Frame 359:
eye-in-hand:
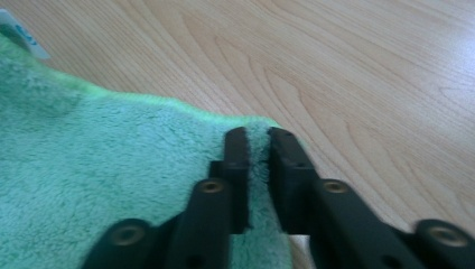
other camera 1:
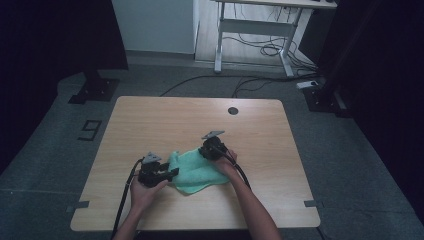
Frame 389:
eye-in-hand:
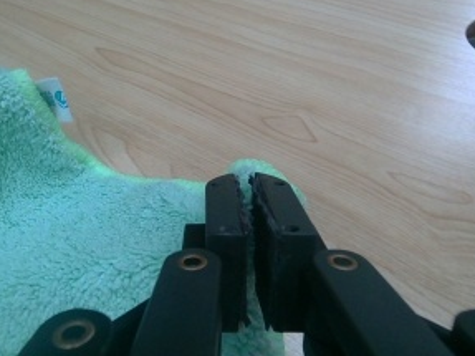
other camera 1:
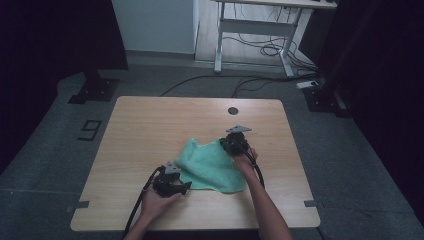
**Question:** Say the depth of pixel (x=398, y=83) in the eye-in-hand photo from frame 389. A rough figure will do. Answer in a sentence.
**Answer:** Pixel (x=398, y=83) in the eye-in-hand photo from frame 389 lies at roughly 21 cm from the camera.

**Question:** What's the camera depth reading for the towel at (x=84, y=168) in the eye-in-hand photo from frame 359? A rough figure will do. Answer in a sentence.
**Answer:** Measured from the camera, the towel at (x=84, y=168) in the eye-in-hand photo from frame 359 is 9 cm away.

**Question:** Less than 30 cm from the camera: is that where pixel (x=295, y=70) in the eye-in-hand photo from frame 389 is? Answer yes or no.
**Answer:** Yes.

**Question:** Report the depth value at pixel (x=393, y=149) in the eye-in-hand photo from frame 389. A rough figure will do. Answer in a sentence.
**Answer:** Pixel (x=393, y=149) in the eye-in-hand photo from frame 389 is at a depth of 18 cm.

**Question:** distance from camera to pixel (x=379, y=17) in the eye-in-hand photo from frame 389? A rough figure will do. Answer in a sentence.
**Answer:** Measured from the camera, pixel (x=379, y=17) in the eye-in-hand photo from frame 389 is 25 cm away.

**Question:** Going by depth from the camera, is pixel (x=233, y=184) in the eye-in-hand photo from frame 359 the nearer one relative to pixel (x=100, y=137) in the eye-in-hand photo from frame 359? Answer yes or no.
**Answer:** Yes.

